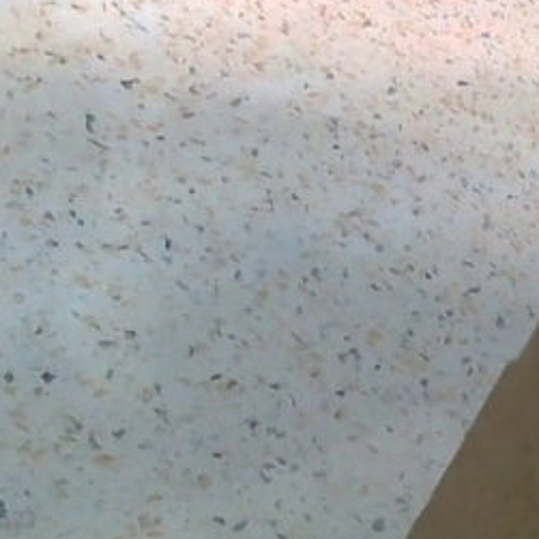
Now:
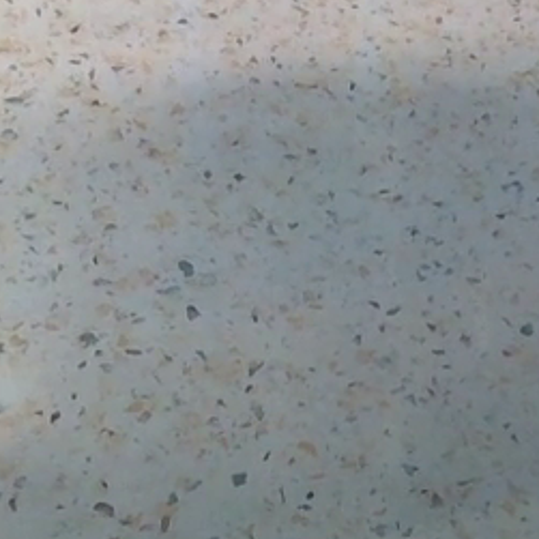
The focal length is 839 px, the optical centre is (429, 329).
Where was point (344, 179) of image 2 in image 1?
[170, 365]
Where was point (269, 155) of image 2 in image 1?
[80, 343]
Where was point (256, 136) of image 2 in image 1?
[62, 319]
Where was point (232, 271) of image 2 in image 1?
[53, 503]
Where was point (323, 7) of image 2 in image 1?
[124, 140]
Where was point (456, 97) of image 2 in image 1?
[282, 249]
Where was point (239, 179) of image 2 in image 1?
[47, 379]
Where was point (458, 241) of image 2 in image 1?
[300, 429]
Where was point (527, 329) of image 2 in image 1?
[379, 525]
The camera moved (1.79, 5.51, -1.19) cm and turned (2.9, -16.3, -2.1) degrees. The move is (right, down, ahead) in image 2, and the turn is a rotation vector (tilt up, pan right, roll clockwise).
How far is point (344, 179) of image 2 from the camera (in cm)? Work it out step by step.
Same point in image 1: (170, 365)
Lens distortion: small
With the camera's turn undone = (170, 365) rotated by (-2.9, 16.3, 2.1) degrees = (414, 401)
Disparity in y = 401 - 179 = 222 px
Pixels from centre = 401 - 329 = 72 px
Depth = (focal length * move down - pixels from centre * move ahead) / disparity = (839 * 5.51 - 72 * (-1.19)) / 222 = (4622.89 - (-85.68)) / 222 = 4708.57 / 222 = 21.2 cm
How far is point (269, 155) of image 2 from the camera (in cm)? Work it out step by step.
Same point in image 1: (80, 343)
Lens distortion: small
With the camera's turn undone = (80, 343) rotated by (-2.9, 16.3, 2.1) degrees = (335, 376)
Disparity in y = 376 - 155 = 221 px
Pixels from centre = 376 - 329 = 47 px
Depth = (focal length * move down - pixels from centre * move ahead) / disparity = (839 * 5.51 - 47 * (-1.19)) / 221 = (4622.89 - (-55.93)) / 221 = 4678.82 / 221 = 21.2 cm
